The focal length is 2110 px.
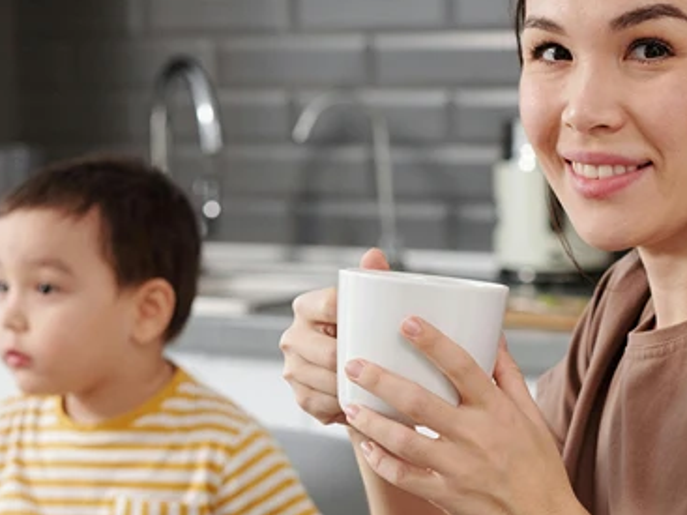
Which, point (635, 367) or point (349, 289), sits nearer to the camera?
point (349, 289)

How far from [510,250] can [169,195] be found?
1287mm

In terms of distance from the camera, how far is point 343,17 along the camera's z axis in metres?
3.75

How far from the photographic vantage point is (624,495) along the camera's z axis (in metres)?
1.32

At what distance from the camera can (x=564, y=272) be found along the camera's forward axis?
3.35 m

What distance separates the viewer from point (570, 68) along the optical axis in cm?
127

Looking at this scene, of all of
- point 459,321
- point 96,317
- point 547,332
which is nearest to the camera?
point 459,321

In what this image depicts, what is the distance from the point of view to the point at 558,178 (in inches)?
51.3

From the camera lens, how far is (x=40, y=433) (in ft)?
6.93

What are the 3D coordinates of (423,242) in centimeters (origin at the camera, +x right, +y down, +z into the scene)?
(14, -3, 369)

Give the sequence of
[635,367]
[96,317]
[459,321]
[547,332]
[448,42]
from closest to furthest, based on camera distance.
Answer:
1. [459,321]
2. [635,367]
3. [96,317]
4. [547,332]
5. [448,42]

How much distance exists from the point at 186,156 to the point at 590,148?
8.76 feet

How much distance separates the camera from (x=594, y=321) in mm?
1494

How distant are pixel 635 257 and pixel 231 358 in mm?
1612

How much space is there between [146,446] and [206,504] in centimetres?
10

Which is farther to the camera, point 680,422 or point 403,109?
point 403,109

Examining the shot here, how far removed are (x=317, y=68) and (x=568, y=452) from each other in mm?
2421

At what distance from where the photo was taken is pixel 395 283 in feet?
3.59

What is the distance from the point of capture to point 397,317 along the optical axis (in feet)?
3.60

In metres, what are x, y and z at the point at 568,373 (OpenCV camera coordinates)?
(0.16, 0.08, 1.49)

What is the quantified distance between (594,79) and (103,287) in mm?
920

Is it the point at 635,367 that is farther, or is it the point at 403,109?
the point at 403,109

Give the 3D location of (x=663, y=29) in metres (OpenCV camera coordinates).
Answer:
(0.19, -0.13, 1.24)
